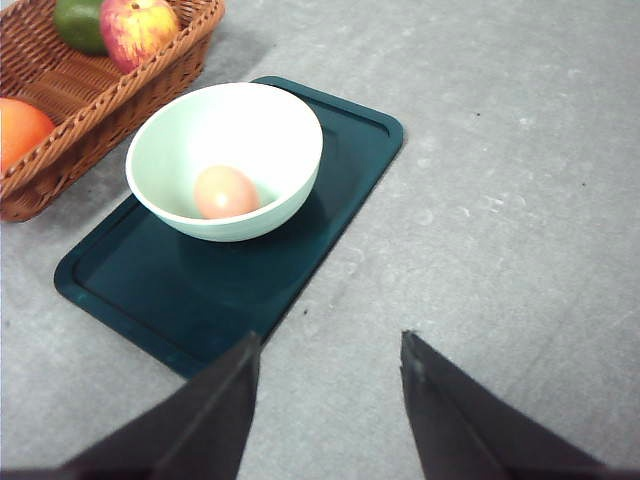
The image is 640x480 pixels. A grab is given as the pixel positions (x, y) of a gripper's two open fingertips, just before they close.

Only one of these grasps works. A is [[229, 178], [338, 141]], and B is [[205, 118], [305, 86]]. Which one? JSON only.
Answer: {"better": "A", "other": "finger_hits_object"}

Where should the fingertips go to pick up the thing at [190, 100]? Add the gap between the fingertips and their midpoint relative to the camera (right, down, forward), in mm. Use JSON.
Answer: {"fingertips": [[236, 177], [334, 148]], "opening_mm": 78, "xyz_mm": [-32, -57, 340]}

